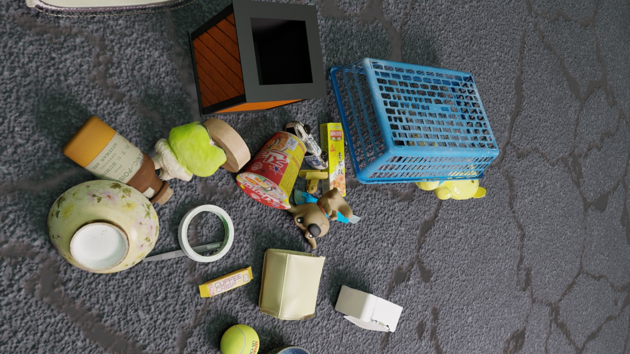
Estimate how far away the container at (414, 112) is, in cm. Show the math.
Opposite edges: (340, 120), (488, 120)
Real size ~ 30.5 cm
Apparent size = 488 - 340 = 148 px
Focal length ~ 450 px
Distance from the camera = focal length * real size / apparent size = 450 * 30.5 / 148 = 92.7 cm
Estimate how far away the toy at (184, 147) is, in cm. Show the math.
Opposite edges: (151, 157), (226, 157)
Real size ~ 11.6 cm
Apparent size = 226 - 151 = 75 px
Distance from the camera = focal length * real size / apparent size = 450 * 11.6 / 75 = 69.6 cm
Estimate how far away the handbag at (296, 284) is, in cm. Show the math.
Opposite edges: (294, 250), (284, 319)
Real size ~ 12.7 cm
Apparent size = sqrt((294 - 284)**2 + (319 - 250)**2) = 70 px
Distance from the camera = focal length * real size / apparent size = 450 * 12.7 / 70 = 81.6 cm
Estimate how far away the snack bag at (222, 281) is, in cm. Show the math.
Opposite edges: (199, 292), (252, 273)
Real size ~ 9.7 cm
Apparent size = sqrt((252 - 199)**2 + (292 - 273)**2) = 56 px
Distance from the camera = focal length * real size / apparent size = 450 * 9.7 / 56 = 77.9 cm
